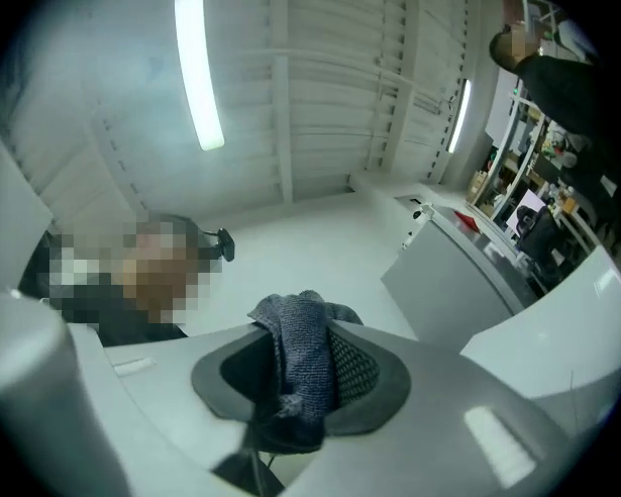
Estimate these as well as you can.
The range from the camera to the spot at (275, 108) is 1003 millimeters.
Seen from the camera, the spot at (311, 264) lies at a depth of 1081 millimeters.
Of the two, the spot at (215, 284) and the spot at (300, 144), the farther is the spot at (300, 144).
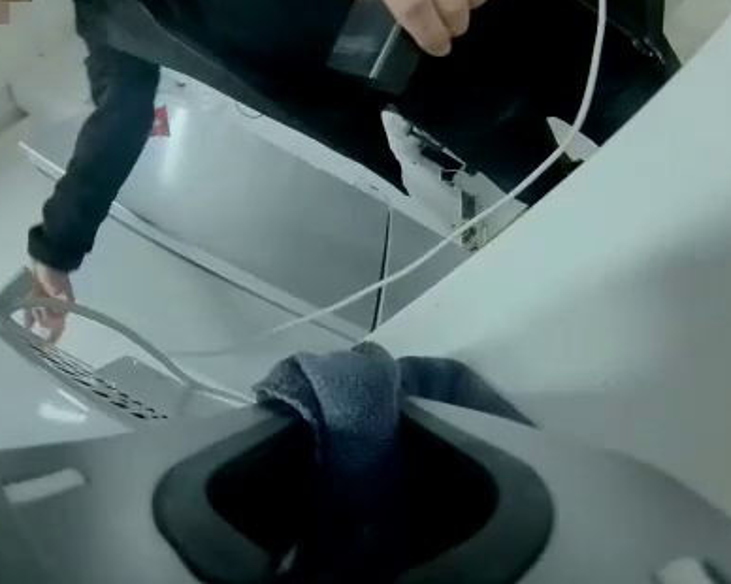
The range from the camera to the spot at (140, 259) is 450 millimeters.
Seen from the camera, the spot at (168, 134) lies at a depth of 531 millimeters.
Of the two, the spot at (223, 227) and the spot at (210, 123), the farther is the spot at (210, 123).
